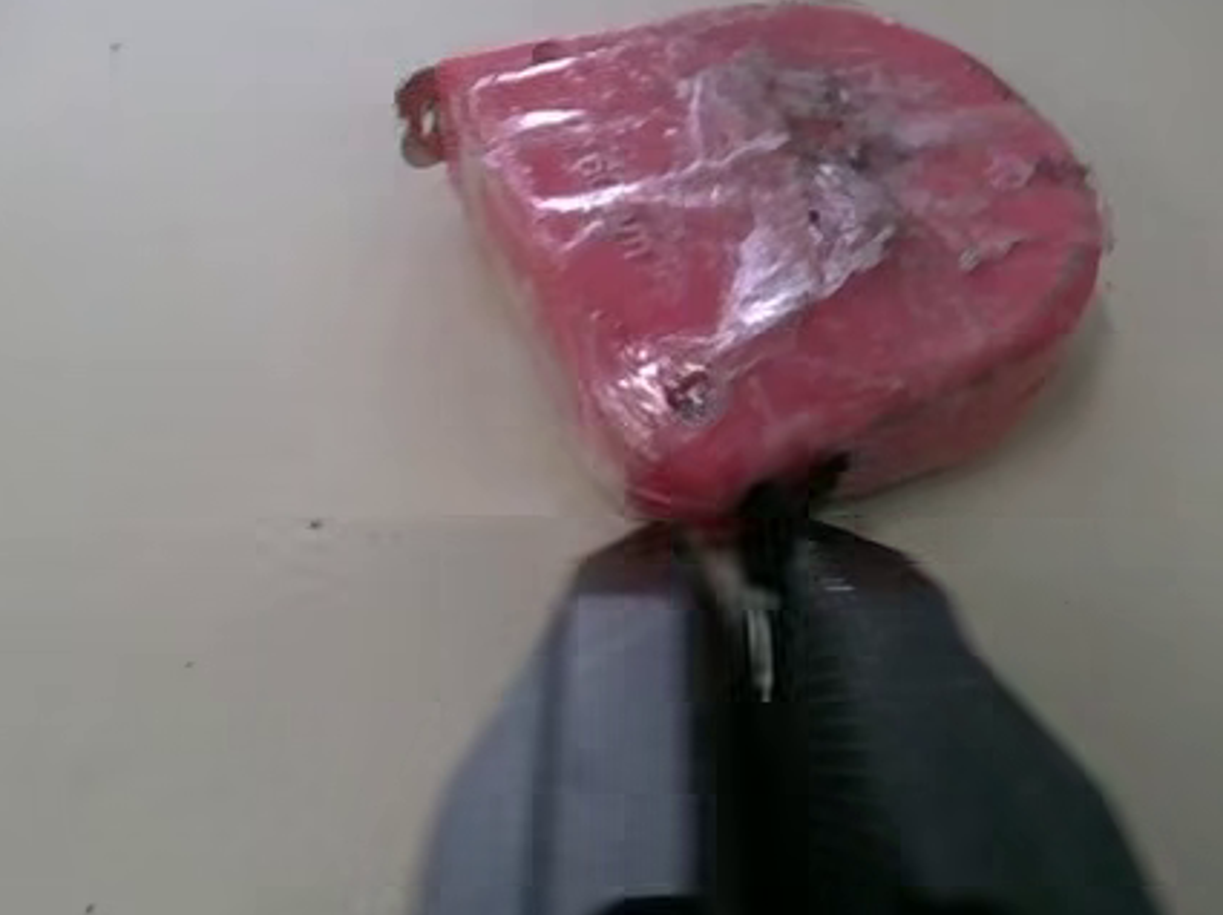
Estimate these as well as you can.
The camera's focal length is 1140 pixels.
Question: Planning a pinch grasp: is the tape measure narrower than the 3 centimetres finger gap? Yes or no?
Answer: no

